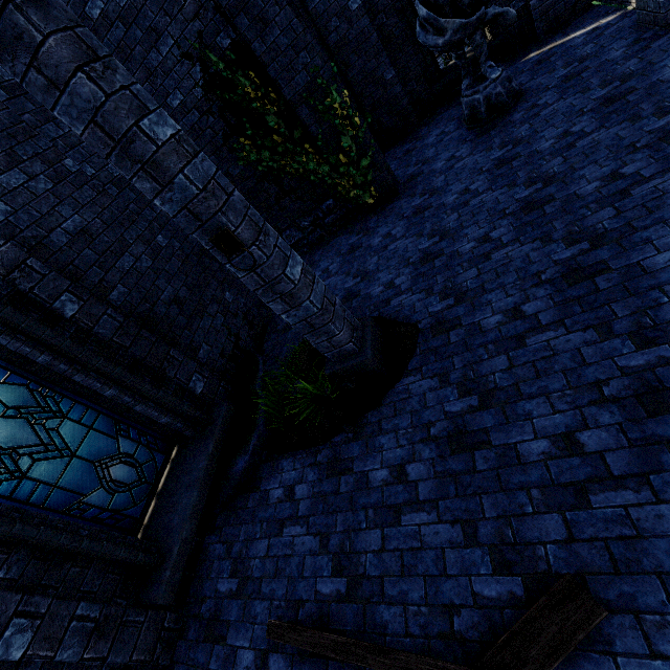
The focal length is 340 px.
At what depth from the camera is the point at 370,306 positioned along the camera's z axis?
17.7 ft

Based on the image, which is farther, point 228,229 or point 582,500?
point 228,229

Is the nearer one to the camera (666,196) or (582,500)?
(582,500)

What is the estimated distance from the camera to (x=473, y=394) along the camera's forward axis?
341cm

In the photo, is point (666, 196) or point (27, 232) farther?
point (27, 232)

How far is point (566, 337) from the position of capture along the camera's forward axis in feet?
10.4

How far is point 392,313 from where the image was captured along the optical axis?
4953 millimetres

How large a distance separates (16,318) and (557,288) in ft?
18.7

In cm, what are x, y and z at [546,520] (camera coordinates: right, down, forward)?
(156, 137, 246)

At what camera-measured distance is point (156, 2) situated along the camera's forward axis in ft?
17.9

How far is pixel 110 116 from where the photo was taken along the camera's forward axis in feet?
7.81

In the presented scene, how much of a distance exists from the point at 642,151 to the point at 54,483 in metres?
7.79

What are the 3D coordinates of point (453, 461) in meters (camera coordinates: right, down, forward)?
(1.11, 1.18, 3.13)

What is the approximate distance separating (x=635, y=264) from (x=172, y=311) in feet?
19.4

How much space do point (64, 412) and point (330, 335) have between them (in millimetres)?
3389

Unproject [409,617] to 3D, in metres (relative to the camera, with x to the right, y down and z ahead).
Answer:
(0.59, 2.21, 2.62)

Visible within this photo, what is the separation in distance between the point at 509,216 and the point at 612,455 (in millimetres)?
3386

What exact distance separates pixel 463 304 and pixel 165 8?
6736 mm

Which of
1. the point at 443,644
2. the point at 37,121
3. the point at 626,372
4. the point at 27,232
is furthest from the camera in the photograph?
the point at 37,121

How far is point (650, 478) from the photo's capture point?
226 centimetres

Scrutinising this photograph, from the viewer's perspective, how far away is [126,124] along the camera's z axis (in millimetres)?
2416

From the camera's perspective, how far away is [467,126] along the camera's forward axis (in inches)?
272

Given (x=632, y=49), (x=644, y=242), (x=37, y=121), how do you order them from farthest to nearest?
(x=632, y=49), (x=37, y=121), (x=644, y=242)
